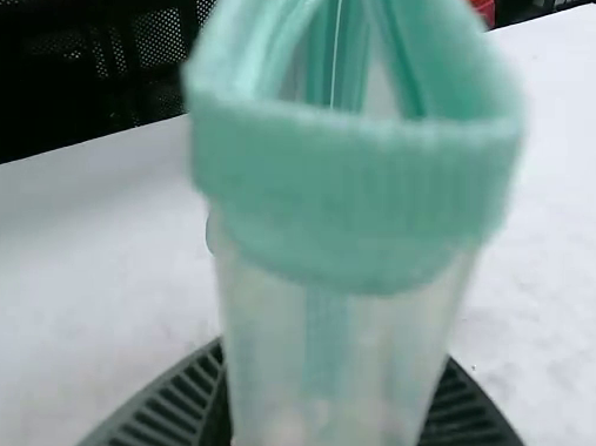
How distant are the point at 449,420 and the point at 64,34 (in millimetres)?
539

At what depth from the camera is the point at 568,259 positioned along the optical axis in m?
0.323

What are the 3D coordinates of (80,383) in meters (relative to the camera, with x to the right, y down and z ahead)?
(-0.111, 0.082, 0.268)

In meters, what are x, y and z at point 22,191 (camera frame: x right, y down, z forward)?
(-0.206, -0.023, 0.395)

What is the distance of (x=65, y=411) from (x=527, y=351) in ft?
0.766

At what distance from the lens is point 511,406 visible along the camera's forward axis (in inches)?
9.89

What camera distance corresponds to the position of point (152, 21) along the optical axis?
54.7 cm

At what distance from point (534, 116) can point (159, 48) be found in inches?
14.73

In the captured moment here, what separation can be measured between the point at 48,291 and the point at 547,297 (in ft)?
0.953

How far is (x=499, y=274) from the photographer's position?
31.6cm

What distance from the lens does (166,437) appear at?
9.1cm

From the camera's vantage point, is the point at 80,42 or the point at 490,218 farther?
the point at 80,42

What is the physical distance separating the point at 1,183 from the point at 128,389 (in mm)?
229

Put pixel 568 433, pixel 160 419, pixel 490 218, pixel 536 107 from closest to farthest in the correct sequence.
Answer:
pixel 160 419 < pixel 568 433 < pixel 490 218 < pixel 536 107

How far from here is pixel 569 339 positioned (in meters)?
0.279

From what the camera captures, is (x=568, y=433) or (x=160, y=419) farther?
(x=568, y=433)

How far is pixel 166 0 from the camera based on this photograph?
0.540m

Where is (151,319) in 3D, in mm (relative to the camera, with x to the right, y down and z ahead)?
(-83, 55, 298)

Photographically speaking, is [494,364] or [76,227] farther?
[76,227]

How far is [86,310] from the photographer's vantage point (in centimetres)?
30.5

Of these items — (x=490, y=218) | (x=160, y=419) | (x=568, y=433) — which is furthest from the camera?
(x=490, y=218)

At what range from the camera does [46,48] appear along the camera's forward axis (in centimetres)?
51.9

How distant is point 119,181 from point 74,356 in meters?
0.159
